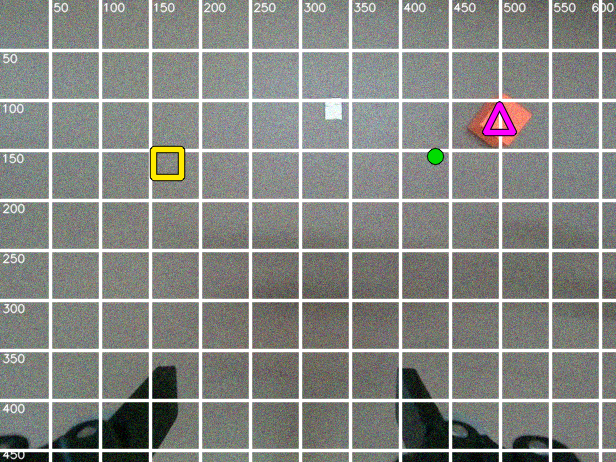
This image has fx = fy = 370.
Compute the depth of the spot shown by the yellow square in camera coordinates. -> roughly 56.0 centimeters
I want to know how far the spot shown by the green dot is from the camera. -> roughly 54.4 centimeters
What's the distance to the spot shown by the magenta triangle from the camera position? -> roughly 48.7 centimeters
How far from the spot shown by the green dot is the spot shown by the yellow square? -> roughly 39.8 centimeters
